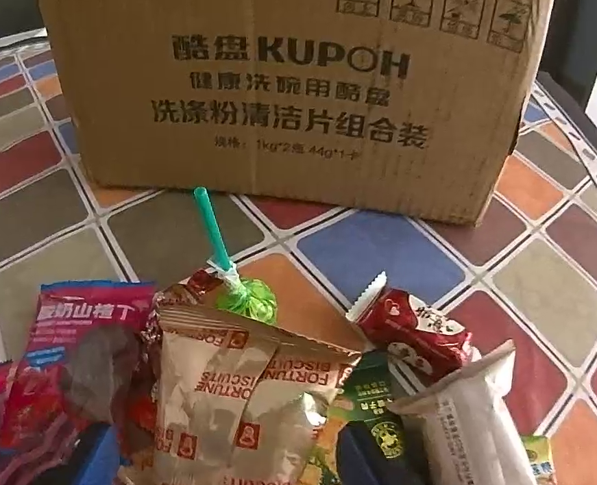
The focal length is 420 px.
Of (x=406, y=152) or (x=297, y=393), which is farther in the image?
(x=406, y=152)

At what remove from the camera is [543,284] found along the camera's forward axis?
0.21 metres

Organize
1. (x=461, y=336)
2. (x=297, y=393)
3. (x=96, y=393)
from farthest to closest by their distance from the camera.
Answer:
1. (x=461, y=336)
2. (x=96, y=393)
3. (x=297, y=393)

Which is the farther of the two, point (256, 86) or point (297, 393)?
point (256, 86)

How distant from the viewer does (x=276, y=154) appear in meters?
0.21

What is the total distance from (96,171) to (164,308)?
13.5cm

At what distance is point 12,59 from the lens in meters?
0.48

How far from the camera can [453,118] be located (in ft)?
0.60

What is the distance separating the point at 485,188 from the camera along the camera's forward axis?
20.7 cm

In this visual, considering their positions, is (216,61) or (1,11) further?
(1,11)

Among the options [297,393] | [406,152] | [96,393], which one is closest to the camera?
[297,393]

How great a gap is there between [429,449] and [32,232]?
0.23 metres

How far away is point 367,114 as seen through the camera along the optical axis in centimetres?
18.8

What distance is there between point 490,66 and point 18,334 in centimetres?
24.5

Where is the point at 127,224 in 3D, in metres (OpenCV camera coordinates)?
(-0.092, -0.012, 0.216)

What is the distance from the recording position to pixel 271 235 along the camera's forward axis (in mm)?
216

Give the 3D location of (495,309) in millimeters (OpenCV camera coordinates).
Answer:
(99, 29, 192)

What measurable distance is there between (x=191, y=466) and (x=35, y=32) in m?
0.81

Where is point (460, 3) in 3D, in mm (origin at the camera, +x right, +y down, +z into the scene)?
(69, -99, 144)

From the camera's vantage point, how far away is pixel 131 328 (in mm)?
154

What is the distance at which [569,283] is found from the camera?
21.1 cm

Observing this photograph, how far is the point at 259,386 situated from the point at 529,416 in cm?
12.6

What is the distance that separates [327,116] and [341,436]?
0.462 feet
